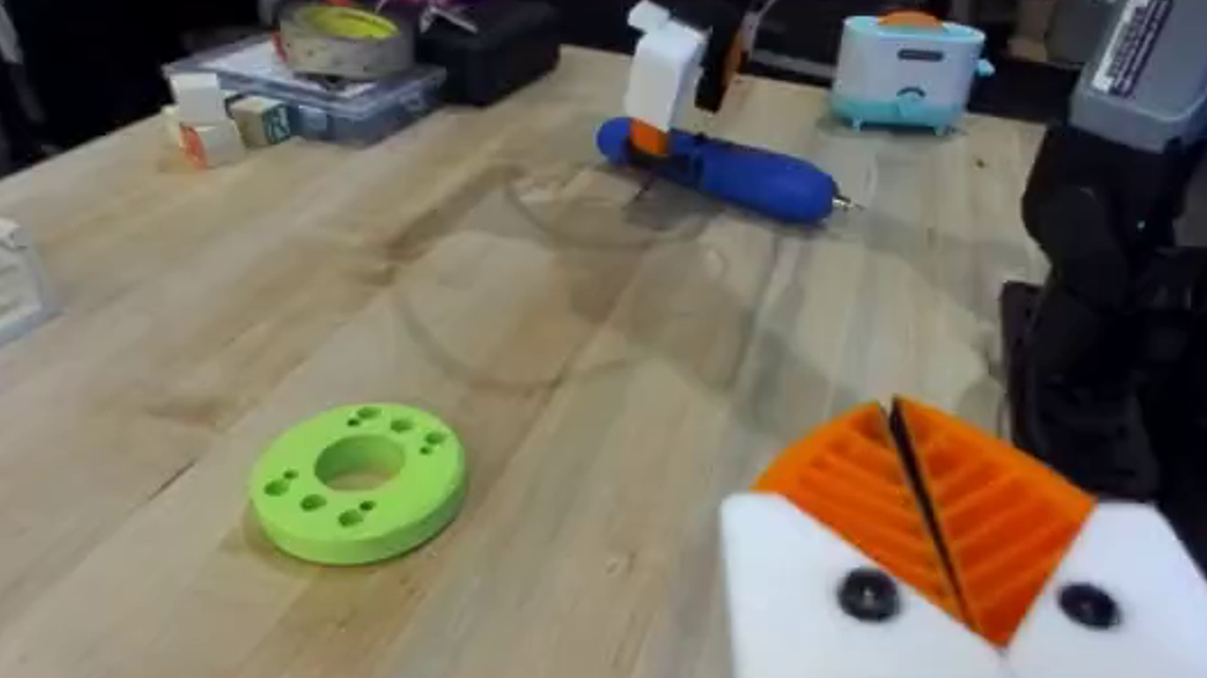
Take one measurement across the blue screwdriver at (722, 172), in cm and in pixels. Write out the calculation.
Physical span ≈ 4.1 cm
Endpoints: (715, 196), (732, 143)
Span in the image = sqrt((732 - 715)^2 + (196 - 143)^2) = 56 px
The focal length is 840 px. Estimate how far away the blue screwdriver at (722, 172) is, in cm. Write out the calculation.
Distance from the camera = focal length * physical span / span in the image = 840 * 4.1 / 56 = 61.5 cm
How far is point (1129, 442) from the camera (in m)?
0.44
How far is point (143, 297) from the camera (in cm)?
48.8
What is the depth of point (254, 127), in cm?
65.4
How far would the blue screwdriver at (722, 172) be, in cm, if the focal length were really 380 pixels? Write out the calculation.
Distance from the camera = focal length * physical span / span in the image = 380 * 4.1 / 56 = 27.8 cm
